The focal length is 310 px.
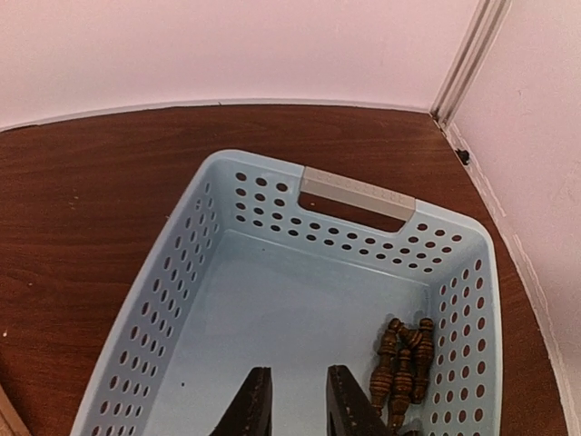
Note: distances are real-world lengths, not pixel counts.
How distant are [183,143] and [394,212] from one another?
0.239 meters

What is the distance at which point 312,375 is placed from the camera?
0.659 ft

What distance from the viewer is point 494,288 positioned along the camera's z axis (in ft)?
0.548

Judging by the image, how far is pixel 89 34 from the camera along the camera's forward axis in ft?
0.912

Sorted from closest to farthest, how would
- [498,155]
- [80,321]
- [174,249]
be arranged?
[174,249] < [80,321] < [498,155]

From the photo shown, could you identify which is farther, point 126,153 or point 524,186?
point 524,186

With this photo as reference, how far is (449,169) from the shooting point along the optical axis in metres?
0.359

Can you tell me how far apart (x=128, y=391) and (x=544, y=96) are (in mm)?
493

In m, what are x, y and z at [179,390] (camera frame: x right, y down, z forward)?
(-0.081, 0.122, 0.181)

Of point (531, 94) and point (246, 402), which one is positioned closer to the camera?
point (246, 402)

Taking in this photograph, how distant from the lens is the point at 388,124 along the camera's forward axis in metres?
0.394

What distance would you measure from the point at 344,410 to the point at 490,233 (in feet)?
1.055

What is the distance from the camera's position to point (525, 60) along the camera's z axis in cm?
29.1

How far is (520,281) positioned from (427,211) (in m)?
0.192

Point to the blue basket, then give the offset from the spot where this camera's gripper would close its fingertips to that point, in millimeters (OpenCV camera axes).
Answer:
(182,273), offset (-75, -17, 97)

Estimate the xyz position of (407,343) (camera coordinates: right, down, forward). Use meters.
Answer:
(0.087, 0.100, 0.214)

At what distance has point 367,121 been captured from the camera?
0.390 meters

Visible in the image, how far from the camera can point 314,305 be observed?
0.233 meters
